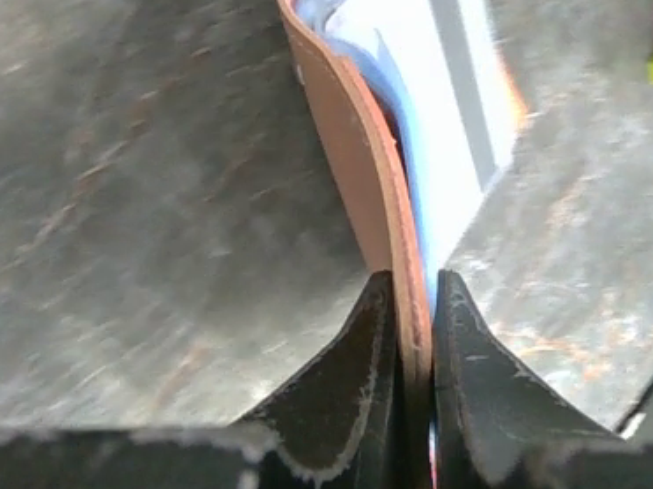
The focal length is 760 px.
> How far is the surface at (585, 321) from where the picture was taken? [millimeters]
297 millimeters.
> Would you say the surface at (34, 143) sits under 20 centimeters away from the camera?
Yes.
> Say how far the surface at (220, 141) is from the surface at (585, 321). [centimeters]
18.0 centimeters.
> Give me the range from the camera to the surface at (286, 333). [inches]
8.2 inches.
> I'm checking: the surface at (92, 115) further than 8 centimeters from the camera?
Yes.
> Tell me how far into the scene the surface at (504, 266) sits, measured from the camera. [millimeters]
258 millimeters.
